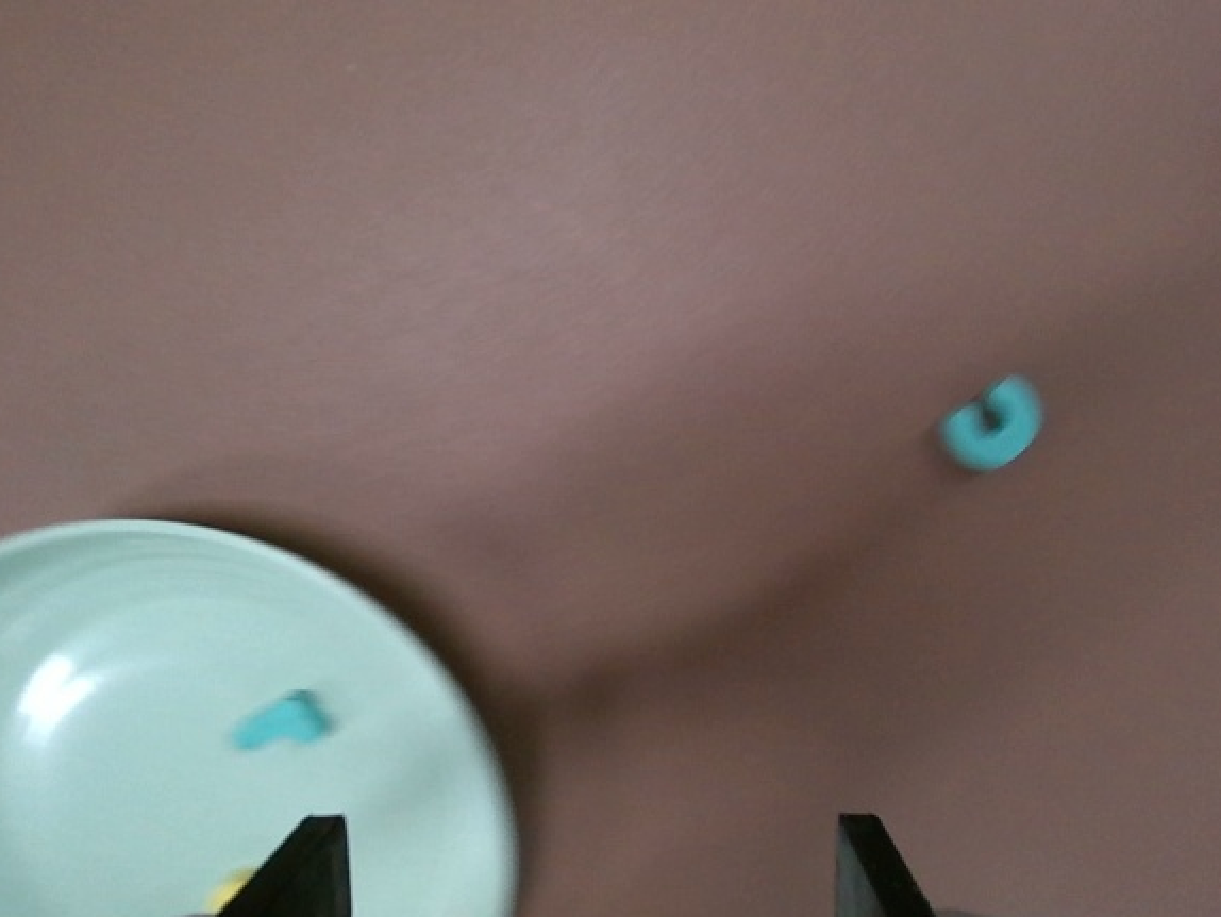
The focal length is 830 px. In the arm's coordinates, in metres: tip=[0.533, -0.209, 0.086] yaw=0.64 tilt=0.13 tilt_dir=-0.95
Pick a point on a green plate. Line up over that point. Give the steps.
Green plate: pixel (128, 639)
Going straight down, the gripper lands at: (614, 655)
Gap right in the image ≈ -0.146 m
Gap up in the image ≈ 0.010 m
Image right, in the arm's axes = (cos(yaw), sin(yaw)) = (cos(0.64), sin(0.64)) = (0.802, 0.597)
Image up, in the arm's axes = (-sin(yaw), cos(yaw)) = (-0.597, 0.802)
Move = gap right × image right + gap up × image up = -0.146 × (0.802, 0.597) + 0.010 × (-0.597, 0.802) = (-0.123, -0.079) m
New position = tip + move = (0.533, -0.209) + (-0.123, -0.079) = (0.410, -0.288) m
Distance to move = √((-0.123)² + (-0.079)²) = 0.146 m
Lined up before the move (within 0.02 m)? 0.146 ≥ 0.02, so no
